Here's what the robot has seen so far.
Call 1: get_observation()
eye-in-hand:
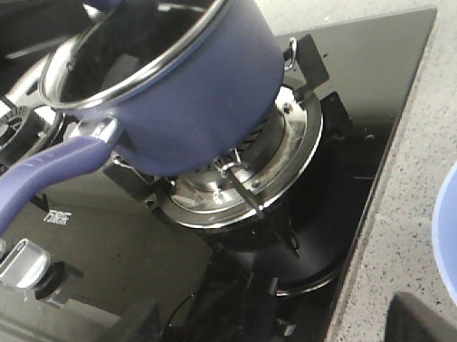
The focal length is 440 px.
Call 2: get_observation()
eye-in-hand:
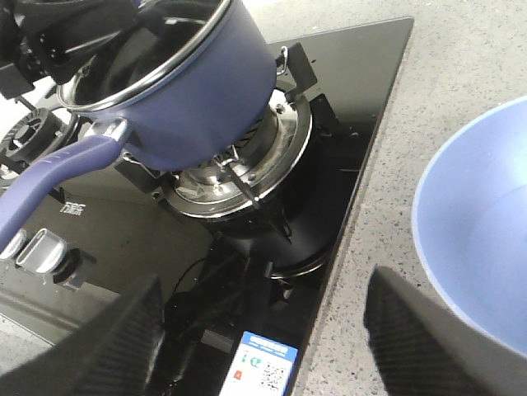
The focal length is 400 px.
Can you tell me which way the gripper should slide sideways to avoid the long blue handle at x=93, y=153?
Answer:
right
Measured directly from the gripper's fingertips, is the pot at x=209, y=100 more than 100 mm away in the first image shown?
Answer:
yes
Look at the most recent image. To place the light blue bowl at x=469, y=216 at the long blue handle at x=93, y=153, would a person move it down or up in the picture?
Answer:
up
